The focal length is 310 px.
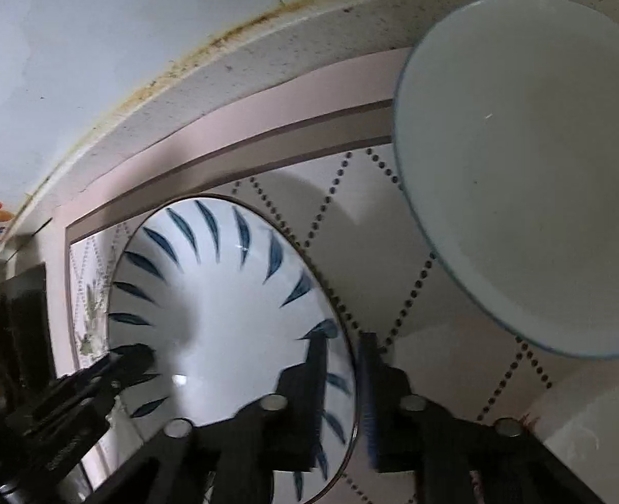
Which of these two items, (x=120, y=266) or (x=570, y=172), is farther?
(x=120, y=266)

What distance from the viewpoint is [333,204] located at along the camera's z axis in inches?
5.54

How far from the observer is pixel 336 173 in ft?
0.462

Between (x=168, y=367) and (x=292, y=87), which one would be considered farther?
(x=168, y=367)

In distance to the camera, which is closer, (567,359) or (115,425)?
(567,359)

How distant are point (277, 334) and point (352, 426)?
2.24 inches

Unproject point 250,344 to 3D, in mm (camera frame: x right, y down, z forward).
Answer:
(-32, 48, 157)

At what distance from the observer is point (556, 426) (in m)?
0.089

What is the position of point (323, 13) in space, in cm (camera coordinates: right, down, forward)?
(0.3, -10.2, 10.6)

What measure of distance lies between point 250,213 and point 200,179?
0.055 meters

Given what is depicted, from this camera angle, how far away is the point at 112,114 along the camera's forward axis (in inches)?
6.54

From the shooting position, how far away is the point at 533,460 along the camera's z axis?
1.81 inches

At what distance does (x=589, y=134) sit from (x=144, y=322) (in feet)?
0.867

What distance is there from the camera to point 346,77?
0.138 metres

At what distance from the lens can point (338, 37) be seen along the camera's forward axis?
0.121 m

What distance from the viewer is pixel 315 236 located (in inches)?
5.64

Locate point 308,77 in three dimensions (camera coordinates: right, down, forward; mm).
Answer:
(-3, -91, 147)

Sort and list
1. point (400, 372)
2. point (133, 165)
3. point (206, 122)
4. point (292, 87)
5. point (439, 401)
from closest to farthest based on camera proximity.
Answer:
point (400, 372) < point (439, 401) < point (292, 87) < point (206, 122) < point (133, 165)

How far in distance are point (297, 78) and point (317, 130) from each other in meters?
0.035

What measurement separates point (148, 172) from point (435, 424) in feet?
0.737

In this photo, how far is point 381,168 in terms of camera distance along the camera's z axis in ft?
0.432

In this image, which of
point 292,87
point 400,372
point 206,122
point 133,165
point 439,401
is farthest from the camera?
point 133,165

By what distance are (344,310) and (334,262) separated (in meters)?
0.022
